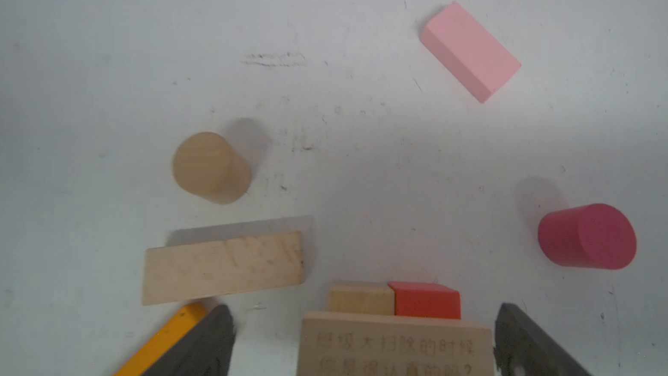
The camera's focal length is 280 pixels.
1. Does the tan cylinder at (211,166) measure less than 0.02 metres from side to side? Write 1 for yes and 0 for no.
0
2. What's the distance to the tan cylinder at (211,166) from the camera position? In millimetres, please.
136 millimetres
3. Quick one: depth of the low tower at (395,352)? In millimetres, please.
107 millimetres
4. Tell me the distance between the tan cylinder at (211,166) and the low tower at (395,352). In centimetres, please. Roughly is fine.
11 centimetres
